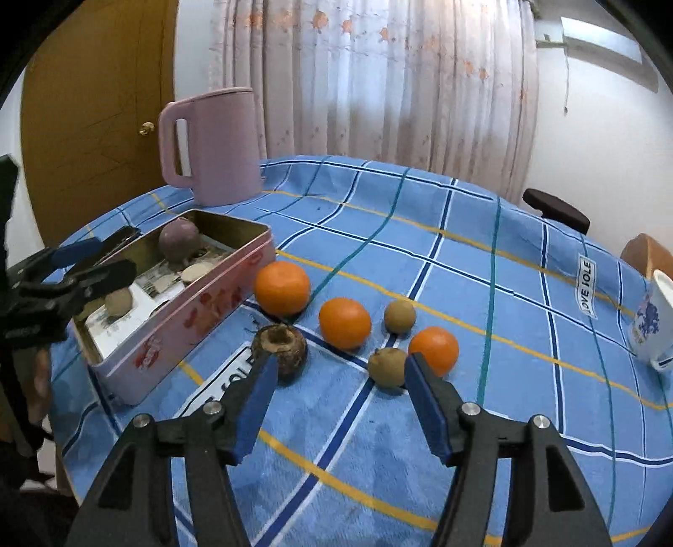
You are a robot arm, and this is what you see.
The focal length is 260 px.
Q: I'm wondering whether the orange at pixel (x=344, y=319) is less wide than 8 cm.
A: yes
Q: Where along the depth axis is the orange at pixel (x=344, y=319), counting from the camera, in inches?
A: 6.8 in
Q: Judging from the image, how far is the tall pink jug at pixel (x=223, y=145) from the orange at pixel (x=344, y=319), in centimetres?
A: 37.9 cm
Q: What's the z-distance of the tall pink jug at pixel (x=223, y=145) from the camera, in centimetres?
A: 35.5 cm
